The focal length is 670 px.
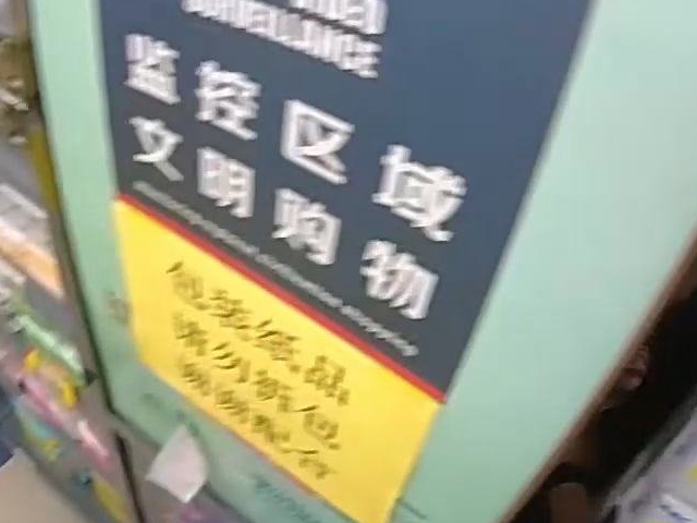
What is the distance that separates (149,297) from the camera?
0.54 m

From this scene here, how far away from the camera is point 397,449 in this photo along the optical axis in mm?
452

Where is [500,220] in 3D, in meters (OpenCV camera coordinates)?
(0.072, -0.020, 0.312)

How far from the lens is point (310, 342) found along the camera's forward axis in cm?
45.5

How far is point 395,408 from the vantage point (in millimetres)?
430

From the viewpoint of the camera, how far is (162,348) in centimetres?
57.8

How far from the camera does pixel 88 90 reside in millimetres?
447

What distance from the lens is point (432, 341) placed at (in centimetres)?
38.2

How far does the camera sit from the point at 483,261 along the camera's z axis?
0.33 meters

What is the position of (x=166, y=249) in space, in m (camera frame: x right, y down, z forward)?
(-0.138, -0.010, 0.497)

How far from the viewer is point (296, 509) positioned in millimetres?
605
